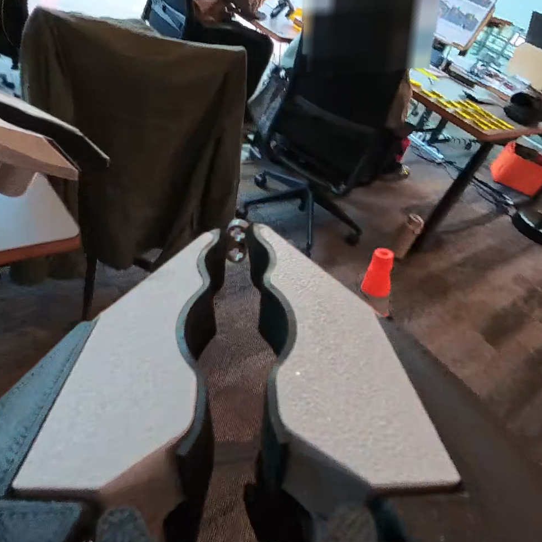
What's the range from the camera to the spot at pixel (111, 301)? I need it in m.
1.617 meters
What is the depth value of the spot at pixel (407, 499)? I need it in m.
0.064 meters
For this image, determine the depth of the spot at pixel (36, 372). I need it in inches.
3.2 inches
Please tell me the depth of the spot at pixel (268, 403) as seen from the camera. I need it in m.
0.077 meters
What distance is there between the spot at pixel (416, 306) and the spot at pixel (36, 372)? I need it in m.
2.295 meters
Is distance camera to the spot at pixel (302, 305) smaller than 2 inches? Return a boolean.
false
